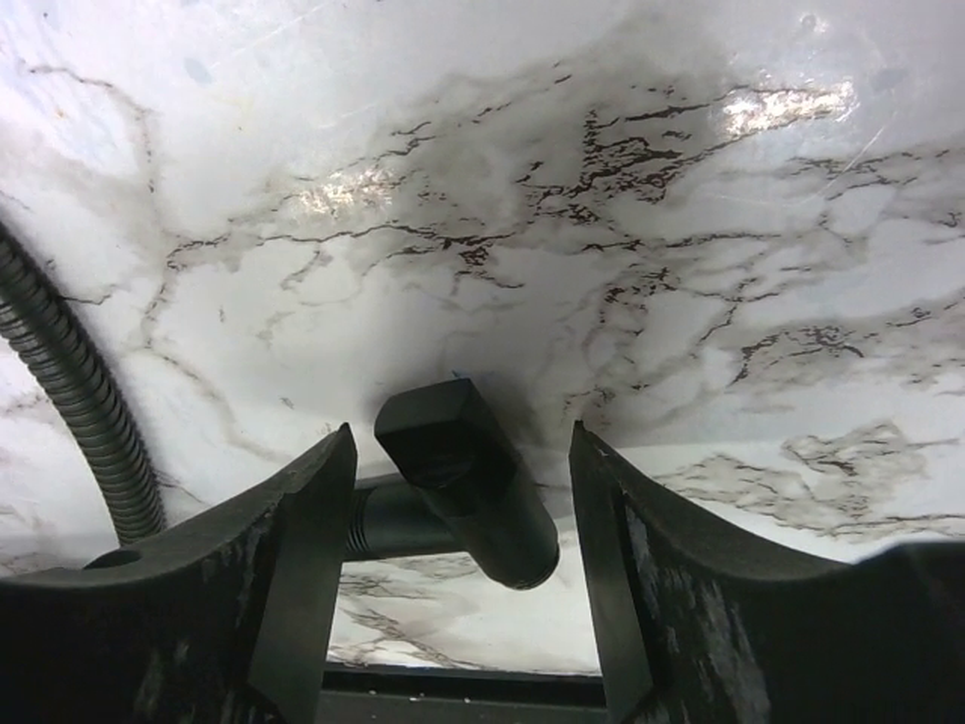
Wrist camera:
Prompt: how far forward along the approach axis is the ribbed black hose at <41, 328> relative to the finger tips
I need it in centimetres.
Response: 2.1 cm

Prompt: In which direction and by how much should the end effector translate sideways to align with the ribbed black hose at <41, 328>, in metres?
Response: left by 0.105 m

